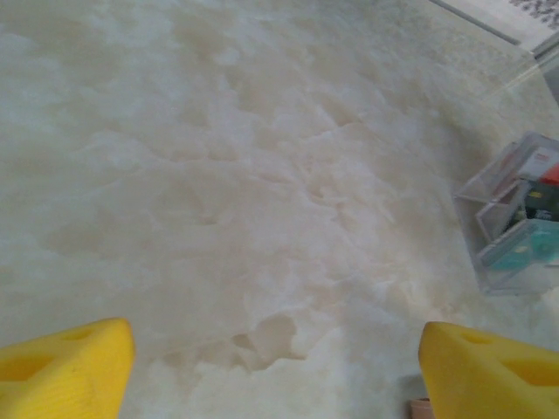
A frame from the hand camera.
(1) gripper has to go right for the box @ (x=515, y=218)? Write 1 for yes and 0 for no.
Solution: 1
(2) fingertips to the box @ (x=515, y=218), forward component along the gripper's axis only, in cm?
Solution: 18.4 cm more.
